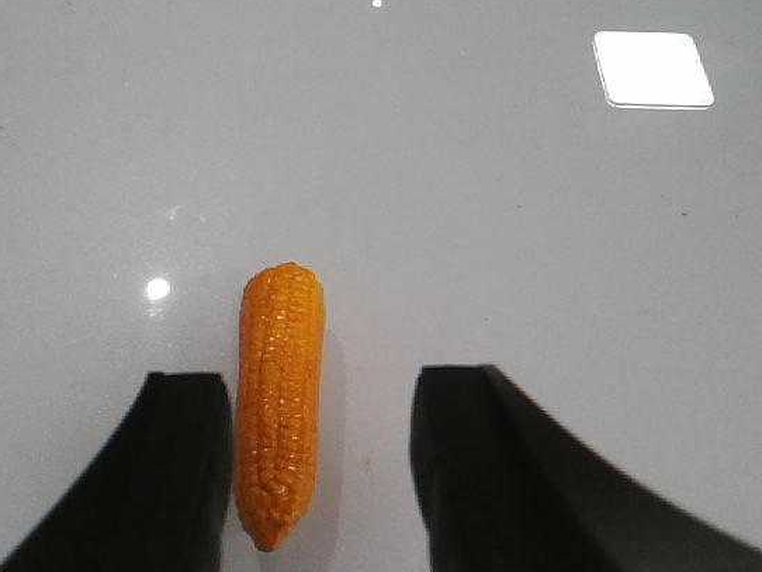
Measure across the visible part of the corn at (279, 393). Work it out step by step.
Real span ≈ 13.5 cm
Edges: (272, 550), (285, 264)
Apparent span = √((285 - 272)² + (550 - 264)²) = 286 px
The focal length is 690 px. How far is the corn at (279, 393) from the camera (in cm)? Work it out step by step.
Depth = focal length · real span / apparent span = 690 · 13.5 / 286 = 32.6 cm
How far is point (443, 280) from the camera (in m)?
0.40
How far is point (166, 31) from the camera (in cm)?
53.2
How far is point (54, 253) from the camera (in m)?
0.42
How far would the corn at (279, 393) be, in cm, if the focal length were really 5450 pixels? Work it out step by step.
Depth = focal length · real span / apparent span = 5450 · 13.5 / 286 = 257.3 cm
